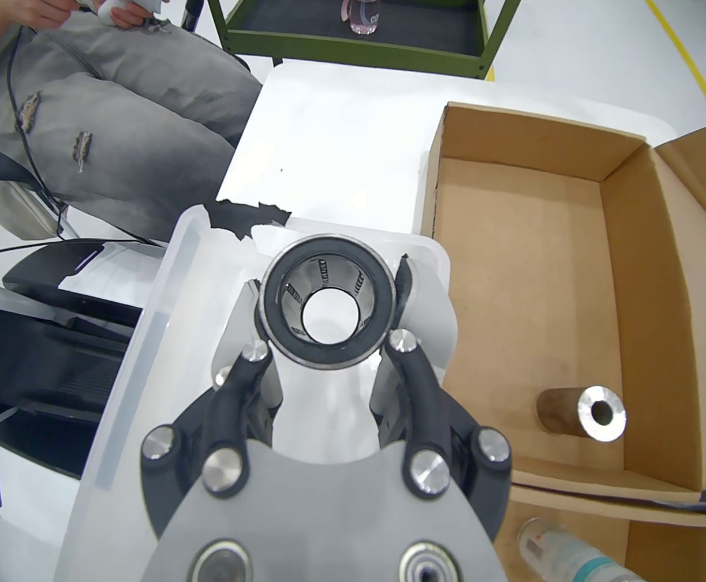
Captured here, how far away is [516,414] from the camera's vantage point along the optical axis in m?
0.244

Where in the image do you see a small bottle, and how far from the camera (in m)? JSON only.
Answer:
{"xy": [573, 559], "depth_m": 0.164}

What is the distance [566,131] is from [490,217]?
112mm

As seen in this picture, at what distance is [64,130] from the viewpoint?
341 mm

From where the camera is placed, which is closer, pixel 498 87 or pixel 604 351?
pixel 604 351

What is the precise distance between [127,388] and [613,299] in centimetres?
42.3

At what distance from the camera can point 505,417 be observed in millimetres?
243

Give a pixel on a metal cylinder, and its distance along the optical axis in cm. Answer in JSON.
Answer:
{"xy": [583, 416], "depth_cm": 19.7}

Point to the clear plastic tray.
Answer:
(153, 310)

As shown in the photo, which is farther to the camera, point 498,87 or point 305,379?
point 498,87

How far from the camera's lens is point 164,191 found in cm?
40.8

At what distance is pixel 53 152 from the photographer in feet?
1.155

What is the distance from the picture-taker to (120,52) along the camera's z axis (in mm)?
392

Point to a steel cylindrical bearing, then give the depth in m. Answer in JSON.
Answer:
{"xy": [326, 355], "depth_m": 0.101}

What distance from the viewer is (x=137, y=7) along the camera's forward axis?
1.207 ft

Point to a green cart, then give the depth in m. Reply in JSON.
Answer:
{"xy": [355, 46], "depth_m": 0.593}

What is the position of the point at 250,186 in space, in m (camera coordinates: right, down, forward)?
(-0.124, -0.125, 0.318)

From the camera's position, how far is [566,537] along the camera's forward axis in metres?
0.186

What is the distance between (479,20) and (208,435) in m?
1.012

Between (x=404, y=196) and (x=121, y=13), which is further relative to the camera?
(x=121, y=13)

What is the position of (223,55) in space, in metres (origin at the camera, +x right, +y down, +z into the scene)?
(-0.233, -0.422, 0.445)
